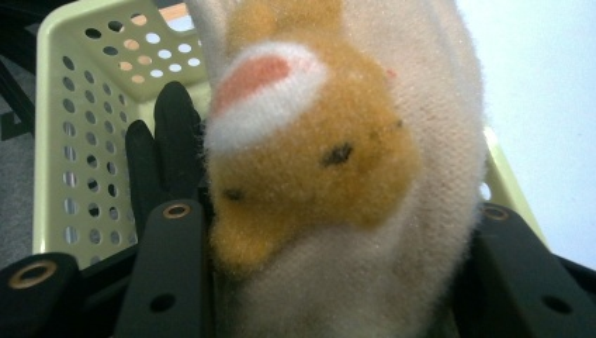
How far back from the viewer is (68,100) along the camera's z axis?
17.3 centimetres

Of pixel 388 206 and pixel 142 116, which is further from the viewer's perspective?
pixel 142 116

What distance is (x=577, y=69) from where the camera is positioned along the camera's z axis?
0.722ft

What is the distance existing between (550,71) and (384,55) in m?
0.231

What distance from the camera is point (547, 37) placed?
229mm

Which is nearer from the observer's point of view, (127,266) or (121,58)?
(127,266)

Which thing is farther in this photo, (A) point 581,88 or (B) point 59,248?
(A) point 581,88

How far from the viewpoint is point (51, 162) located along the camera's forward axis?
0.150 meters

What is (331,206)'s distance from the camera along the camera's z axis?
0.061 m

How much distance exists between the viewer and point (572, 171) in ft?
0.659

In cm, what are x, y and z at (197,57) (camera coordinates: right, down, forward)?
(-7.4, -8.2, 22.2)

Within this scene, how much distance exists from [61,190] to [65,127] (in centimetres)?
3.7

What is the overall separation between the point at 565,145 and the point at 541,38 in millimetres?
86

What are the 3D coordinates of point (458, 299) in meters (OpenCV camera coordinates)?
(0.038, 0.031, 0.072)

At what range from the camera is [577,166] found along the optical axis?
20.1 cm

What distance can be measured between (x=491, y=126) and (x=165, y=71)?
23.9 cm

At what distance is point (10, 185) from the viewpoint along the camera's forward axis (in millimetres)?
888

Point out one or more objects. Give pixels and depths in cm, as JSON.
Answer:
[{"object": "plush toy", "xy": [338, 162], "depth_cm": 5.8}]
